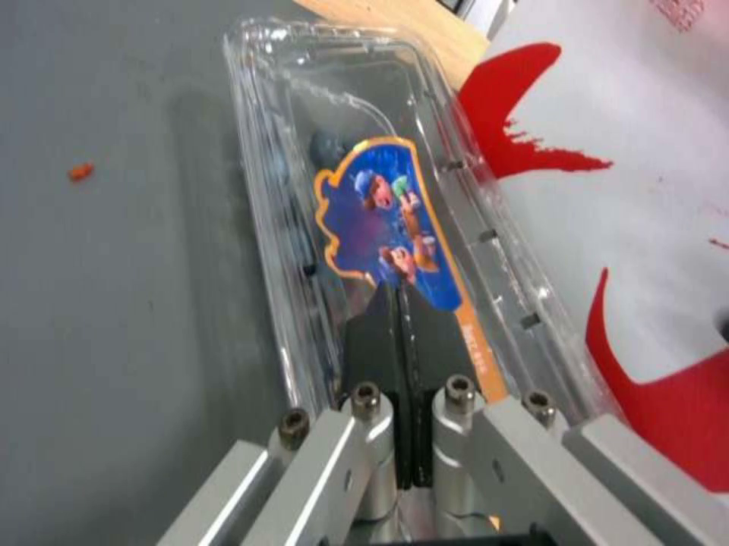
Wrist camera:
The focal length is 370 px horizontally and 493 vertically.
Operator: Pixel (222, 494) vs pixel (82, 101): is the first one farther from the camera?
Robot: no
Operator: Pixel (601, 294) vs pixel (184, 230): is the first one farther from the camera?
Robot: yes
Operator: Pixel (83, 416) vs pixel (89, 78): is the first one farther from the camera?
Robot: no
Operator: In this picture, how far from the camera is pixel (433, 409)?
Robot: 96 mm
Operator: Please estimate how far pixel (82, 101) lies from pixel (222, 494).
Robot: 135 mm
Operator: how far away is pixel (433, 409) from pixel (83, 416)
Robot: 92 mm
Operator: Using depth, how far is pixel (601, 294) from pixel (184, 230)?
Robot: 235 mm
